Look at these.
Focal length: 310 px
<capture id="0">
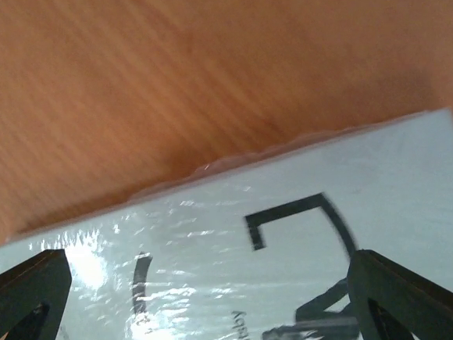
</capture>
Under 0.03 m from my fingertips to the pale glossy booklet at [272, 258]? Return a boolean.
false
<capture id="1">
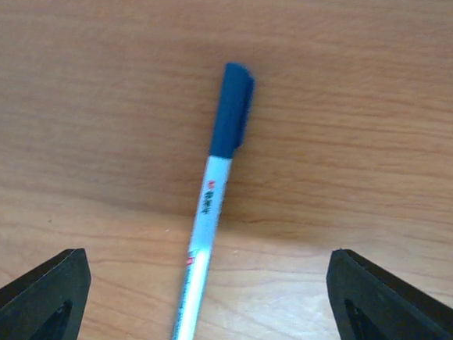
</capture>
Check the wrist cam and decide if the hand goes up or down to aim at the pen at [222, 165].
up
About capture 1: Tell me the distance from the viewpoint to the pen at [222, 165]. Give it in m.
0.134 m
